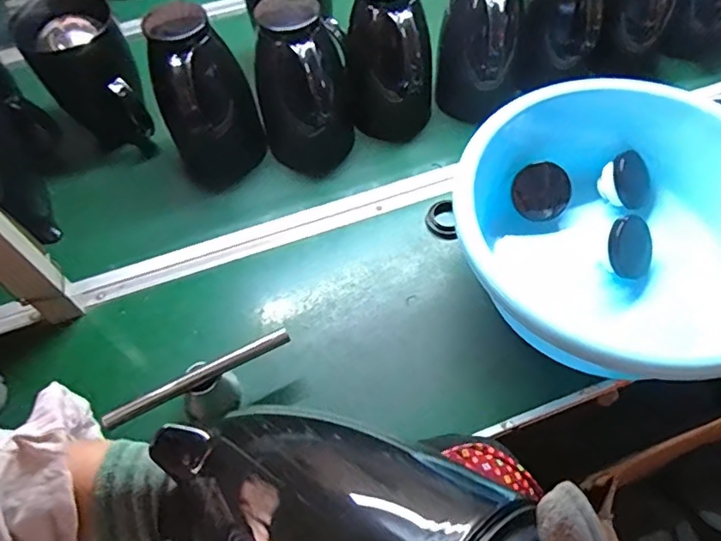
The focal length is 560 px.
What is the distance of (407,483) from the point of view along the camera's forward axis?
1.110ft

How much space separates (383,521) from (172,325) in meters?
0.434

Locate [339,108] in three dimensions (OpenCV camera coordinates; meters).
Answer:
(-0.029, -0.229, 0.796)

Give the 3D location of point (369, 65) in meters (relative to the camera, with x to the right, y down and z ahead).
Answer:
(0.013, -0.280, 0.767)

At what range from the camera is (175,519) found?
365mm

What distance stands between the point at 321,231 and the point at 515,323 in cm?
29.0

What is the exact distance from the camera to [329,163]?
833mm

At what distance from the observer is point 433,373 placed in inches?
25.36

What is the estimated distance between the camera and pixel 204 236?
0.753 meters

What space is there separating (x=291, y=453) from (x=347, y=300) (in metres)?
0.363

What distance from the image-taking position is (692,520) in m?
0.633

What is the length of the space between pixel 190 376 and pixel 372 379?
198 mm

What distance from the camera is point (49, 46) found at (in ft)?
2.299

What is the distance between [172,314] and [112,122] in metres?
0.311

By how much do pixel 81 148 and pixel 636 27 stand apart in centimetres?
82.5

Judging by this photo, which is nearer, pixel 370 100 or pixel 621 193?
pixel 621 193

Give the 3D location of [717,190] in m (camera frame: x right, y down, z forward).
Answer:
(0.443, -0.100, 0.667)

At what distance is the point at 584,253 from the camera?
697 millimetres

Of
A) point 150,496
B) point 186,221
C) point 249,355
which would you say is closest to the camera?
point 150,496

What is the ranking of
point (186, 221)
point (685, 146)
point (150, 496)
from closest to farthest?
point (150, 496), point (685, 146), point (186, 221)

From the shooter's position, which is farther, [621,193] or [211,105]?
[211,105]

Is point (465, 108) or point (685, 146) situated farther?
point (465, 108)

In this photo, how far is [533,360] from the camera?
629mm
